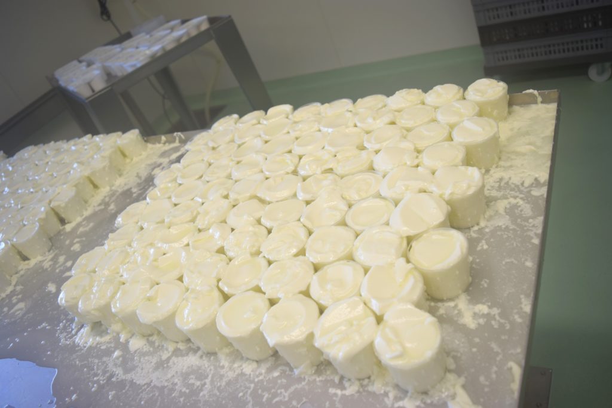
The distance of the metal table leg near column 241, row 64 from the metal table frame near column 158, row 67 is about 1.4ft.
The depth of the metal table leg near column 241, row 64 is 10.3ft.
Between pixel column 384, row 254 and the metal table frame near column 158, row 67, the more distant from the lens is the metal table frame near column 158, row 67.
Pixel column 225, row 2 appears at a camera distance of 12.4ft.
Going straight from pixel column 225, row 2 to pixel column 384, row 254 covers 8.4ft.
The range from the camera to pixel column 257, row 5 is 12.0ft.
